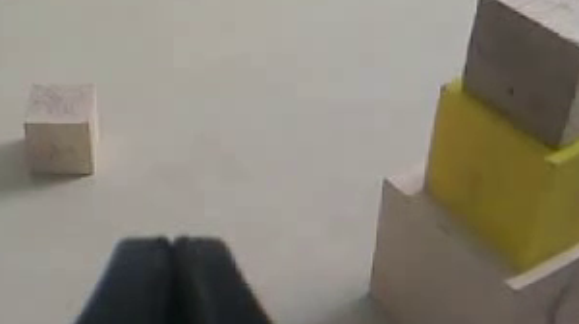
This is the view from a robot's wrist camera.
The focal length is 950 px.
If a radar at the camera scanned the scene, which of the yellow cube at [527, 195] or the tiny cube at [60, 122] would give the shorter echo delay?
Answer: the yellow cube
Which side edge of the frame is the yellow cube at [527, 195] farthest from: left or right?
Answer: left
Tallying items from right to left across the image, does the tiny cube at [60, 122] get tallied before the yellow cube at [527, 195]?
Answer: no
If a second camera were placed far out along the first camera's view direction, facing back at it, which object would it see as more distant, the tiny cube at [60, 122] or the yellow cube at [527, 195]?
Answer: the yellow cube
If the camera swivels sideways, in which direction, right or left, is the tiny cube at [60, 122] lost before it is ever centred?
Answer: right
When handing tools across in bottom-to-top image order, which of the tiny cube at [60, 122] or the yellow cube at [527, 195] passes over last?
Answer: the tiny cube
